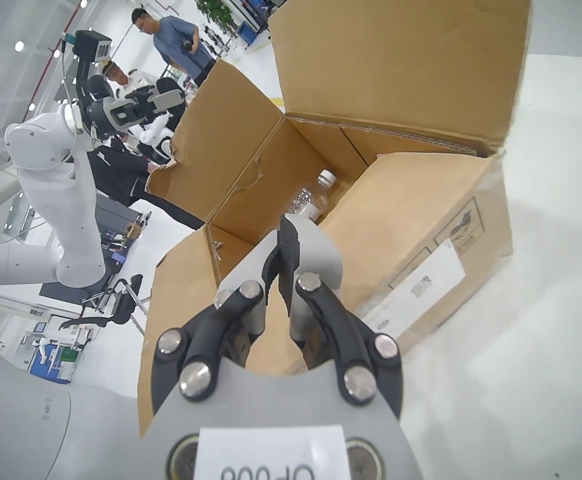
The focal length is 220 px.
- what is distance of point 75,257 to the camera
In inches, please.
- 17.9 in.
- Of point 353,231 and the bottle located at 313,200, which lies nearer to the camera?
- Point 353,231.
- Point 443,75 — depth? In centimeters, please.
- 11.8 cm.
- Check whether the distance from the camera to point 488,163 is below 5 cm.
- No.
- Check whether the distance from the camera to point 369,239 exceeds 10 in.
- No.
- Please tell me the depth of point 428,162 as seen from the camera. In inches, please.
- 5.9 in.
